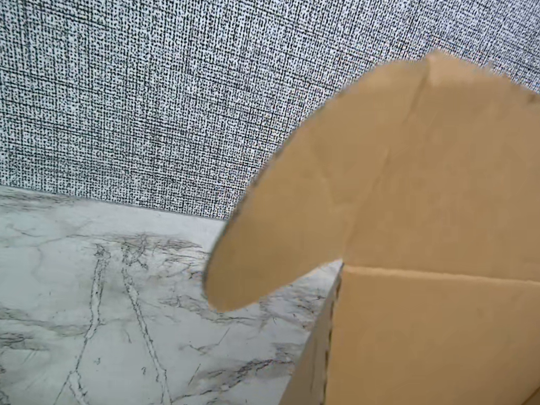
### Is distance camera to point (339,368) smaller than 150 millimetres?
Yes.

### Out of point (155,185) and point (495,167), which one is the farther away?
Point (155,185).

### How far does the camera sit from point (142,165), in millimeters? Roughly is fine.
497 millimetres.

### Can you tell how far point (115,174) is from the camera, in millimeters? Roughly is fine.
496 millimetres.

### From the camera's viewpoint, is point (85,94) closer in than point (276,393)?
No.

